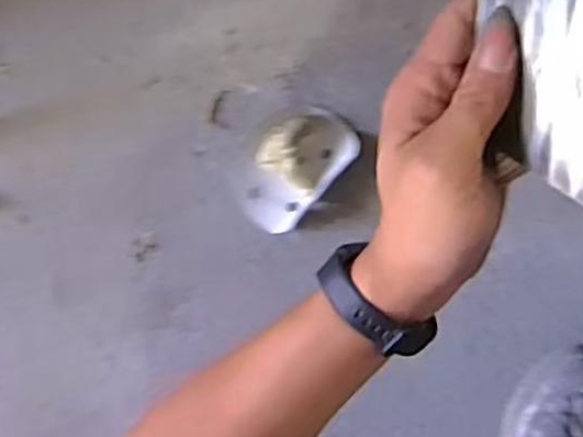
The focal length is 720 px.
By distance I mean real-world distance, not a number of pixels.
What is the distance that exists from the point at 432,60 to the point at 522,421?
438 mm

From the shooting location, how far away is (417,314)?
0.346 m

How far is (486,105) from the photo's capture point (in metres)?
0.293

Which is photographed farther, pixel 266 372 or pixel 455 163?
pixel 266 372

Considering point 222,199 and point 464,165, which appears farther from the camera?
point 222,199

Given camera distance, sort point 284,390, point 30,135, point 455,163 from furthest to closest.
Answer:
point 30,135, point 284,390, point 455,163

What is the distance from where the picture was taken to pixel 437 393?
0.679m

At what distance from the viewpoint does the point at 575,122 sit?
0.285 meters

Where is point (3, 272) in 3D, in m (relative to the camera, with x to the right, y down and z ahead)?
(-0.264, 0.050, 0.649)

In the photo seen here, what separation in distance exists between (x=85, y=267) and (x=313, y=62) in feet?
0.920

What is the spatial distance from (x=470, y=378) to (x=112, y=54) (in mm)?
447

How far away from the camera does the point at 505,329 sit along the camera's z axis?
67.6 cm

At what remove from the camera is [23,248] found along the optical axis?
2.123ft

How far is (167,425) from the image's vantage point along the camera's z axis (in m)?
0.369

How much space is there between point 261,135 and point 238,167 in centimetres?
3.6

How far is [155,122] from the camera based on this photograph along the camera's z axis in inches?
25.57

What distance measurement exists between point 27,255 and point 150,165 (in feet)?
0.459

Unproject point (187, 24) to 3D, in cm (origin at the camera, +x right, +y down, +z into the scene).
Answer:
(-9.4, -17.5, 65.4)

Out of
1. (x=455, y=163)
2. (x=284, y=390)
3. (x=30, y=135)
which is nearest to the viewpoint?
(x=455, y=163)

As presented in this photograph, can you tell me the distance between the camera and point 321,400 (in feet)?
1.187

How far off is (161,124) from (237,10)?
0.406 feet

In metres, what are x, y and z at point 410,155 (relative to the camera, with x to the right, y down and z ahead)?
(0.049, -0.026, 0.299)

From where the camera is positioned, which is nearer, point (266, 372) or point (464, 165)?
point (464, 165)
